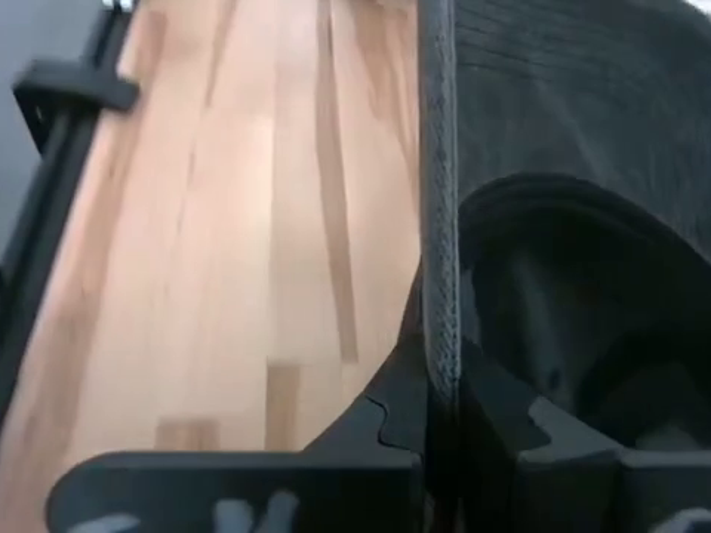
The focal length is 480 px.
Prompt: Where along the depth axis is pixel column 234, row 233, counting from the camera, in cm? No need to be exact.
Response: 26

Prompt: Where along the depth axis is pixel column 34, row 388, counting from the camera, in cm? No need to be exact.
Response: 20

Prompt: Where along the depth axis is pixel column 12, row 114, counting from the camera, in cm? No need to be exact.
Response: 28

